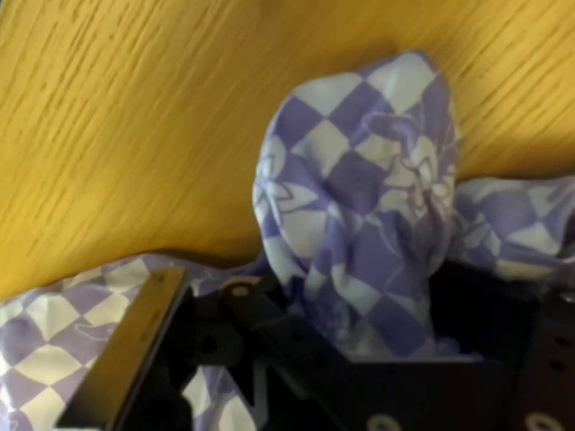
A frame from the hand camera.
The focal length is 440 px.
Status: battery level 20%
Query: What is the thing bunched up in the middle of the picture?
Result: It is a piece of purple and white checkered fabric.
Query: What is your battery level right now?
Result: My battery level is 20%.
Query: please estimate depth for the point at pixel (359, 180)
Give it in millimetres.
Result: 128 mm
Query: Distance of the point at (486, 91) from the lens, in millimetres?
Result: 137 mm
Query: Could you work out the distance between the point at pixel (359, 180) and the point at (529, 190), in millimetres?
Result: 54 mm
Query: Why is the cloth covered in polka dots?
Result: It isn't; it has a checkered pattern.
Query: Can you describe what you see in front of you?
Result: A purple and white checkered cloth with line drawings on it lies bunched up on a wood-grain surface. The dark parts of my gripper are at the bottom of the view, around the raised fold of cloth.
